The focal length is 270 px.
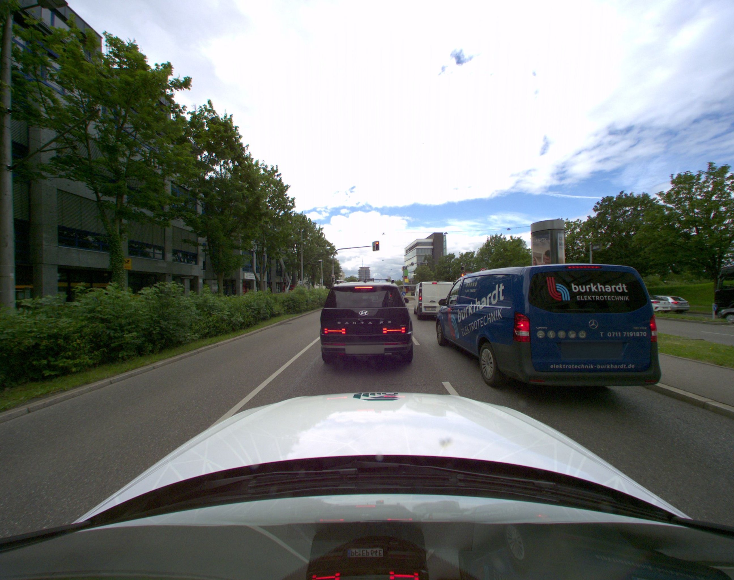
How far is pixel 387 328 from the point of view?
16.7 ft

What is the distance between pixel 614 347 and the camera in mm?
3325

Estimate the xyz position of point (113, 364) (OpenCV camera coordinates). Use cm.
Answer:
(-553, 160, 588)

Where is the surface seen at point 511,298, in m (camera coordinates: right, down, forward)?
(1.92, 0.14, 3.77)

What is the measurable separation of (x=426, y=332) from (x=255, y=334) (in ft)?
21.6

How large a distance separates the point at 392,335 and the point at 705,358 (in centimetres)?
606

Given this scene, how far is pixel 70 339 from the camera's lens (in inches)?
200

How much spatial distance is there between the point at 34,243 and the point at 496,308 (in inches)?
784

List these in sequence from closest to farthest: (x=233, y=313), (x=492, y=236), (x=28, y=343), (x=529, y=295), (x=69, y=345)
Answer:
(x=529, y=295)
(x=28, y=343)
(x=69, y=345)
(x=233, y=313)
(x=492, y=236)

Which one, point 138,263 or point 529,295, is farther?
point 138,263

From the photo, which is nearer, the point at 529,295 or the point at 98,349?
the point at 529,295

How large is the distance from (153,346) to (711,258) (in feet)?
122

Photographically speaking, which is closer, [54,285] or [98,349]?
[98,349]

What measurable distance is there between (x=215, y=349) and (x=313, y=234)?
39.0 m

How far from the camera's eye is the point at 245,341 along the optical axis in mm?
9126

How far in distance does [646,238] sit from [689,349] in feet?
87.7

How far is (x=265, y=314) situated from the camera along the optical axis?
14.1m

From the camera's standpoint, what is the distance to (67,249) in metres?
13.8

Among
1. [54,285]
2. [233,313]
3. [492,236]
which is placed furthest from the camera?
[492,236]

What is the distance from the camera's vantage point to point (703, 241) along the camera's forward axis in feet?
72.6

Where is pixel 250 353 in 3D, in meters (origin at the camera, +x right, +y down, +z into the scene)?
(-3.14, 1.66, 7.06)

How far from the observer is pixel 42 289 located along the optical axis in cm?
1285

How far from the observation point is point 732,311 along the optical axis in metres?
16.7
